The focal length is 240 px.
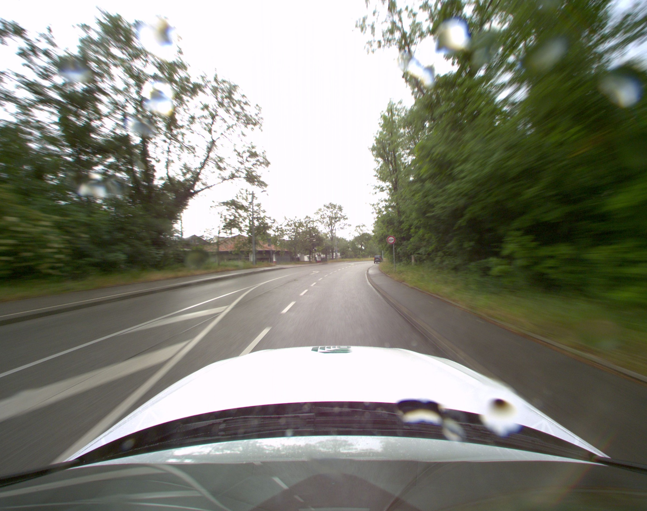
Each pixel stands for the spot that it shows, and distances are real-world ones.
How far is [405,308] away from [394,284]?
509cm

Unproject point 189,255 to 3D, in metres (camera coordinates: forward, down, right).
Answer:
(20.82, 0.09, -11.92)

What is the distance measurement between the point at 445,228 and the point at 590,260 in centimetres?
523

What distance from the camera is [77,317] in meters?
6.06

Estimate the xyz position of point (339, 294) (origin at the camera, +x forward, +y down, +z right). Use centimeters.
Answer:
(969, 158, 47)

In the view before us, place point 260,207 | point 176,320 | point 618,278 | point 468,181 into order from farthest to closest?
point 260,207, point 468,181, point 176,320, point 618,278

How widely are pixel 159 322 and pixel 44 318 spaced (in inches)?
121

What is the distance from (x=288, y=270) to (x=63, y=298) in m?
16.5

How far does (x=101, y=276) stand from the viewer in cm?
1095

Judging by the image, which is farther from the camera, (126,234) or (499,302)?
(126,234)

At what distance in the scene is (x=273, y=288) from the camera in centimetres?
1136

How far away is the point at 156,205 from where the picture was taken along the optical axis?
17517 mm

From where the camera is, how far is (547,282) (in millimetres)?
6119

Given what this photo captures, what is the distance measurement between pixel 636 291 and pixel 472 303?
2512 millimetres

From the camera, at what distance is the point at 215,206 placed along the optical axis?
868 inches

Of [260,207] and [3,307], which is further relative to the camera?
[260,207]

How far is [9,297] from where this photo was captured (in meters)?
7.82

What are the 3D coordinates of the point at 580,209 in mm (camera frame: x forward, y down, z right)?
(4751, -871, 4964)

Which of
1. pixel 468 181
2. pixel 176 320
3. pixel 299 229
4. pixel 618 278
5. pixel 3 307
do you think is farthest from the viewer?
pixel 299 229

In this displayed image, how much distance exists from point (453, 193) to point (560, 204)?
2415 millimetres

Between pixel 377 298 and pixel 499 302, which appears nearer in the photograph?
pixel 499 302

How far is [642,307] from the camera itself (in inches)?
139

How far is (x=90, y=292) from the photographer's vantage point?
9.59m
